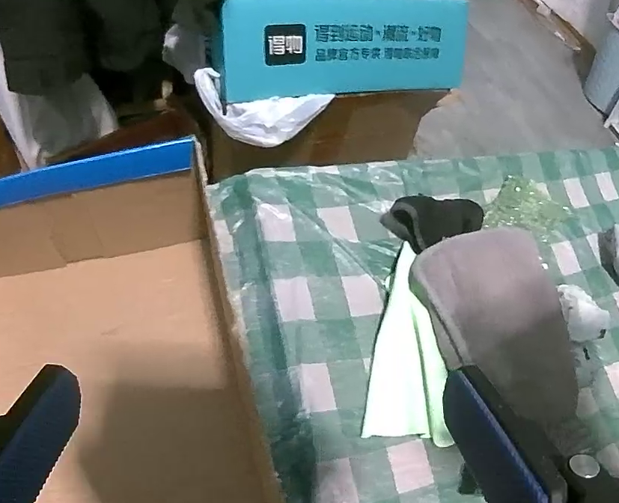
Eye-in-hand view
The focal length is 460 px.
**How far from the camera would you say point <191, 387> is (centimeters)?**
30.0 cm

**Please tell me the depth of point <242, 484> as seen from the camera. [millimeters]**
268 mm

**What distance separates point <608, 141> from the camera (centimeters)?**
113.3 cm

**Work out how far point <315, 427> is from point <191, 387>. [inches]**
3.5 in

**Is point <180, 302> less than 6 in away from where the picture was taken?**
No

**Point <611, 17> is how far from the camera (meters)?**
1.042 m

